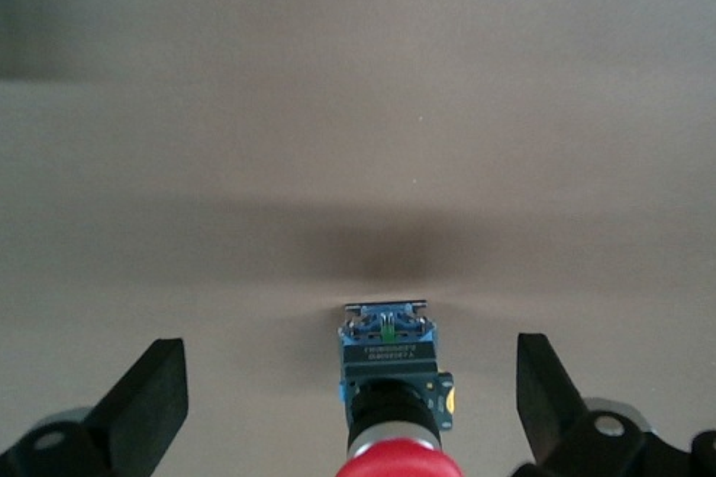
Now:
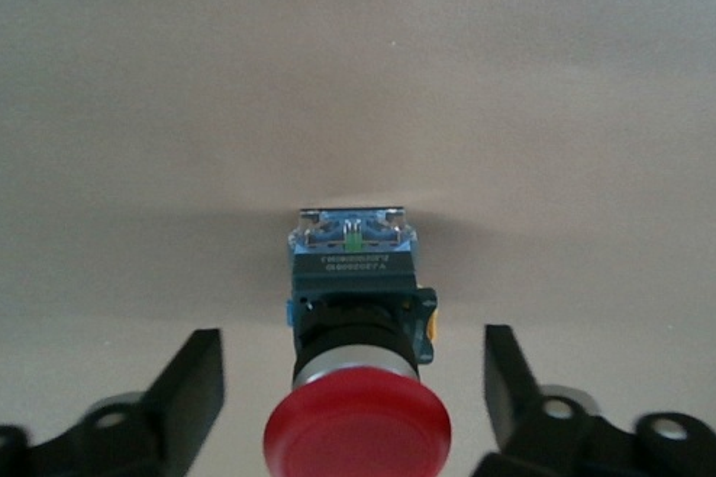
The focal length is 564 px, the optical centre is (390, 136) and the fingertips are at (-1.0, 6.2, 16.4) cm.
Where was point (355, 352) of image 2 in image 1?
[392, 427]
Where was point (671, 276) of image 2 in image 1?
[651, 346]
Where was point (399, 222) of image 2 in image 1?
[423, 314]
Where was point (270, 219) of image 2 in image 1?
[322, 313]
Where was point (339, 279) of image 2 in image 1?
[379, 366]
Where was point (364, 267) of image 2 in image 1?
[397, 356]
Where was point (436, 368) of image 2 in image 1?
[454, 436]
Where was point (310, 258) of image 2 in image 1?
[356, 349]
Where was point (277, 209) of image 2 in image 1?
[327, 303]
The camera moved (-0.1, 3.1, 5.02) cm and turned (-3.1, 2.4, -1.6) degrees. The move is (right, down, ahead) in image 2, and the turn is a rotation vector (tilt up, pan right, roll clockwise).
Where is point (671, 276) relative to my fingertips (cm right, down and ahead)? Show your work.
Match in image 1: (651, 346)
Lens distortion: small
Without the rotation = (651, 346) rotated by (3.1, -2.4, 1.6) degrees = (613, 315)
Disparity in x = 613 - 671 = -58 px
Pixels from centre = 613 - 390 = 223 px
Depth = (focal length * move right - pixels from centre * move ahead) / disparity = (564 * (-0.1) - 223 * 5.02) / (-58) = (-56.4 - 1119.46) / (-58) = -1175.86 / (-58) = 20.3 cm
Right of the camera = (x - centre x) * depth / focal length = (671 - 390) * 20.3 / 564 = 10.1 cm
Down from the camera = (y - centre y) * depth / focal length = (276 - 136) * 20.3 / 564 = 5.0 cm
From the fingertips = (right, down, depth) - fingertips = (10.1, 5.0, 20.3) - (-1.0, 6.2, 16.4) = (11.1, -1.2, 3.9) cm
Between the fingers? no
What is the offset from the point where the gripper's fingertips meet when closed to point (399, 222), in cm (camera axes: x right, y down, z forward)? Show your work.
Match in image 1: (423, 314)
Lens distortion: small
Without the rotation = (423, 314) rotated by (3.1, -2.4, 1.6) degrees = (395, 281)
Disparity in y = 281 - 222 = 59 px
Pixels from centre = 281 - 136 = 145 px
Depth = (focal length * move down - pixels from centre * move ahead) / disparity = (564 * 3.1 - 145 * 5.02) / 59 = (1748.4 - 727.9) / 59 = 1020.5 / 59 = 17.3 cm
Right of the camera = (x - centre x) * depth / focal length = (399 - 390) * 17.3 / 564 = 0.3 cm
Down from the camera = (y - centre y) * depth / focal length = (222 - 136) * 17.3 / 564 = 2.6 cm
From the fingertips = (right, down, depth) - fingertips = (0.3, 2.6, 17.3) - (-1.0, 6.2, 16.4) = (1.3, -3.6, 0.9) cm
Between the fingers? no
